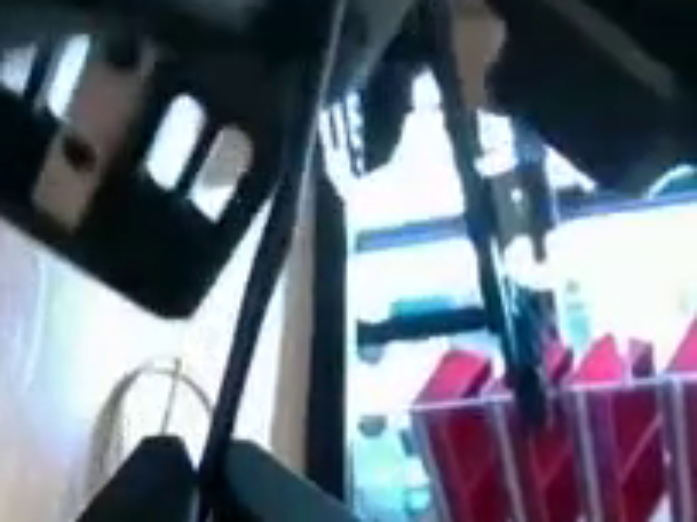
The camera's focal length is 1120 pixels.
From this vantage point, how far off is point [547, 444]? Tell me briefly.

The scene depth at point [547, 444] is 10.8 ft.

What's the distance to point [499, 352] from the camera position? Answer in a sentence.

Relative to the camera, point [499, 352] sits at a depth of 10.5 ft.

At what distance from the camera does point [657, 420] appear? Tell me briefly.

The camera sees point [657, 420] at a depth of 10.8 ft.

